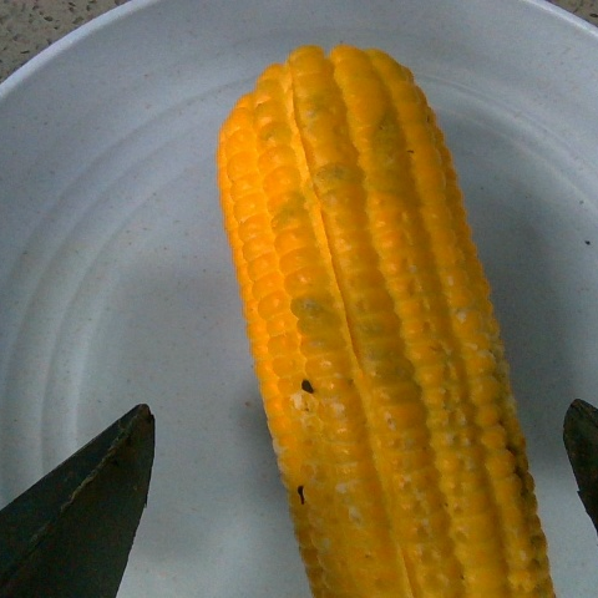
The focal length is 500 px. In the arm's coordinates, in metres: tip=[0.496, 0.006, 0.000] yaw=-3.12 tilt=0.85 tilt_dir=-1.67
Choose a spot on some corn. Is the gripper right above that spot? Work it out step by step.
Corn: at (366, 313)
Where the gripper would land: (355, 416)
Error right in the image ≈ -0.003 m
Error up in the image ≈ 0.015 m
Image right, in the arm's axes = (cos(yaw), sin(yaw)) = (cos(-3.12), sin(-3.12)) = (-1.000, -0.022)
Image up, in the arm's axes = (-sin(yaw), cos(yaw)) = (0.022, -1.000)
Move = error right × image right + error up × image up = -0.003 × (-1.000, -0.022) + 0.015 × (0.022, -1.000) = (0.003, -0.015) m
New position = tip + move = (0.496, 0.006) + (0.003, -0.015) = (0.499, -0.009) m
Distance to move = √(0.003² + (-0.015)²) = 0.015 m
Lined up (within 0.02 m)? 0.015 < 0.02, so yes
